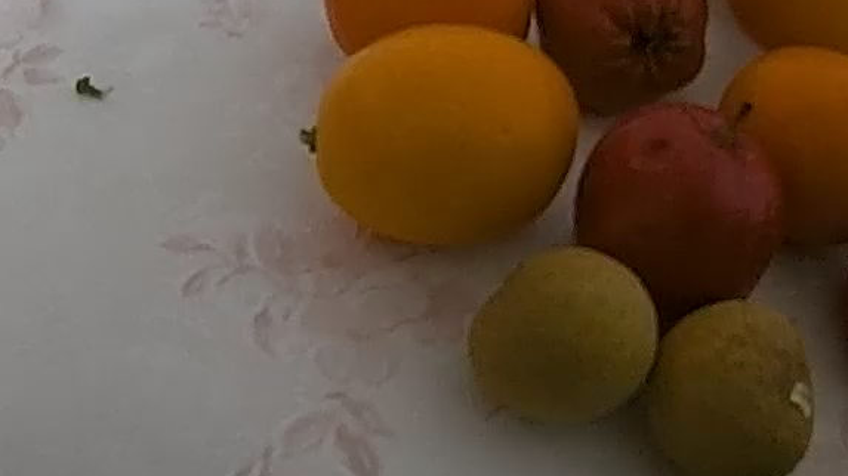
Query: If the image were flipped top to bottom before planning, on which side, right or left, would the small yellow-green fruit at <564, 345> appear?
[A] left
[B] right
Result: B
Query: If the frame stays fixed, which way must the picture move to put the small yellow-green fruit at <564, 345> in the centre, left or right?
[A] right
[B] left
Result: B
